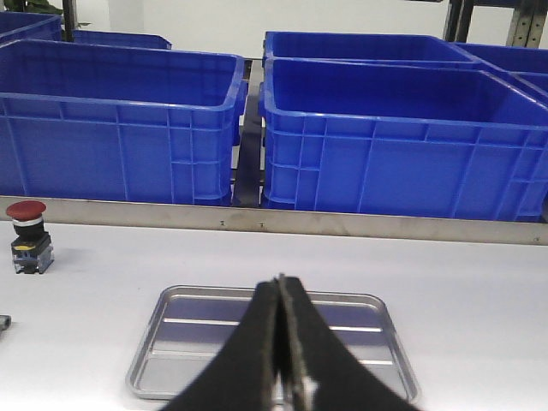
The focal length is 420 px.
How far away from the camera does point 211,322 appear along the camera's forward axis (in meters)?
0.406

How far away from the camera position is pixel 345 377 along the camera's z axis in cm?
7.0

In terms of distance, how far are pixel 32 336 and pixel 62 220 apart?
0.776ft

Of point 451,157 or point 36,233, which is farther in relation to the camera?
point 451,157

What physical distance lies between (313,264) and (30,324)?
0.304 metres

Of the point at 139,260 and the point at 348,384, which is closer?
the point at 348,384

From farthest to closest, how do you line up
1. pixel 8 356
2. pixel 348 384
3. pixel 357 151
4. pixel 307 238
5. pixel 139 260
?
pixel 307 238 → pixel 357 151 → pixel 139 260 → pixel 8 356 → pixel 348 384

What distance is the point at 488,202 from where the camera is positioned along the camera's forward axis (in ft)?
1.903

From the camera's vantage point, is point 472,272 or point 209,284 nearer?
point 209,284

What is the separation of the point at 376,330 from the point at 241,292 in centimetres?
14.2

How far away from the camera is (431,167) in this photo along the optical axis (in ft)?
1.819

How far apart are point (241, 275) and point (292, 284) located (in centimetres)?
38.6

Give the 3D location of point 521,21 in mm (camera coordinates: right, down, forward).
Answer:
(609, -437, 1057)

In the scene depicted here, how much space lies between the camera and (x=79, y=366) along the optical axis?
350 millimetres

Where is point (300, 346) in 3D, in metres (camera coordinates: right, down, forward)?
(0.004, 0.029, 0.081)

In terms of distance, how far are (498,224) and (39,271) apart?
1.909ft

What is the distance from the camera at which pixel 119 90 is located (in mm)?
780

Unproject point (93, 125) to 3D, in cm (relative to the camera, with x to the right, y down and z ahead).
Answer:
(-22.9, -8.9, 52.6)

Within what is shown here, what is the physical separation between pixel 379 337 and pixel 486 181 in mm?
288

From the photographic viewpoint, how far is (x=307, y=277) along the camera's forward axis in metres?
0.492

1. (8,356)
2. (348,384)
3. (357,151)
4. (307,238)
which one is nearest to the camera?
(348,384)

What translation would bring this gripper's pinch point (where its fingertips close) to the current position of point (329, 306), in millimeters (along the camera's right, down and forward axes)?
(54, 83, 322)

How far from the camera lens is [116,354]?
0.364 meters

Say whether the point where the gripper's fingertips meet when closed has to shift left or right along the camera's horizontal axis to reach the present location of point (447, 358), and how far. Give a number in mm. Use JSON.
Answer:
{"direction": "right", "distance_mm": 154}

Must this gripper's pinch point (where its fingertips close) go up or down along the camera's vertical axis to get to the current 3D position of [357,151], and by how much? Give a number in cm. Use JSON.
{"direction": "up", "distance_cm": 9.0}

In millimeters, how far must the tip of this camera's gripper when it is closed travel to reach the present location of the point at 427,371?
308

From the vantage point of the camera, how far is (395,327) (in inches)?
16.55
